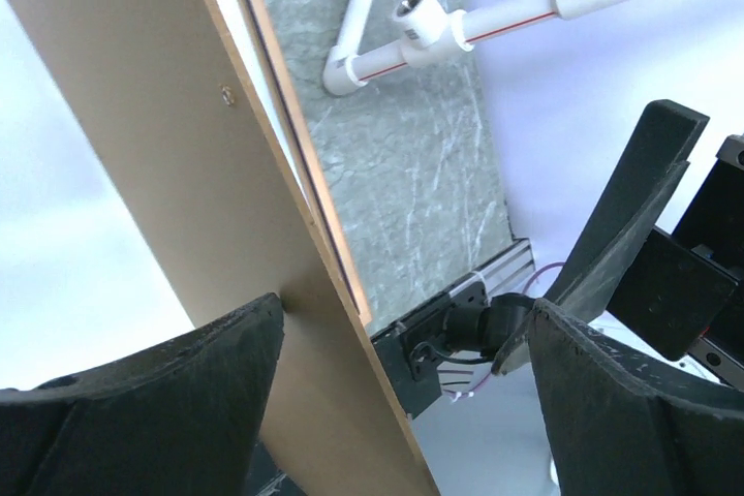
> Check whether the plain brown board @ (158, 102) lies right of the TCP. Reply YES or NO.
NO
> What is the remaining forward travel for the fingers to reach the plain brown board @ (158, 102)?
4.9 centimeters along the approach axis.
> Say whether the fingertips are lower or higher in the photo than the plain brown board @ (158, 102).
In the photo, the fingertips appear lower than the plain brown board @ (158, 102).
